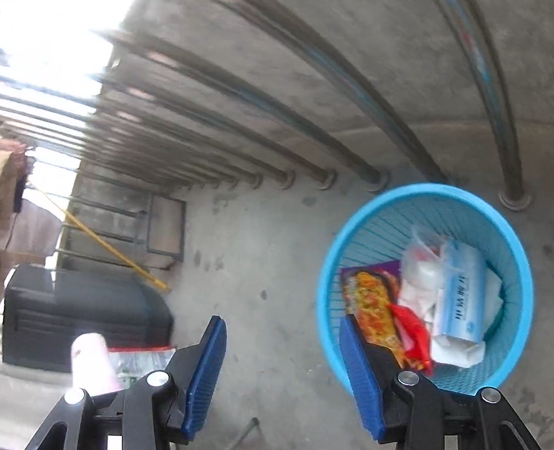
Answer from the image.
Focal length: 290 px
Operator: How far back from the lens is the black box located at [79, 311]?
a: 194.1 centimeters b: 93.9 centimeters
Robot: b: 93.9 centimeters
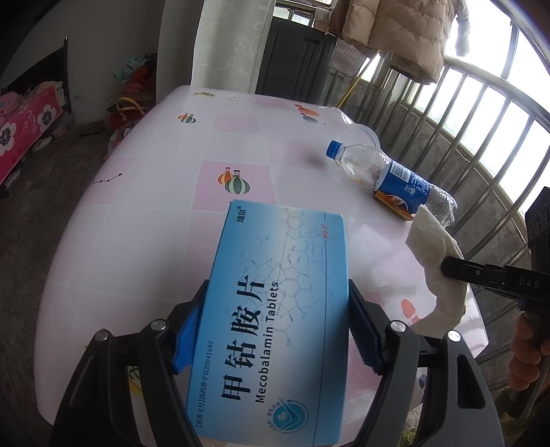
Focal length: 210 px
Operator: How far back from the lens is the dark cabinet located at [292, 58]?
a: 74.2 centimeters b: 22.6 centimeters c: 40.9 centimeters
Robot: a: 74.2 centimeters
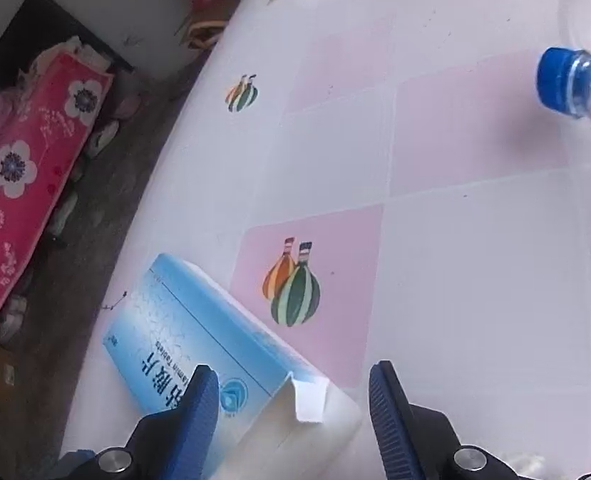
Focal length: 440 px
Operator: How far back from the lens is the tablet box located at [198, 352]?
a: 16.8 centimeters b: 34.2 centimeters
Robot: a: 16.8 centimeters
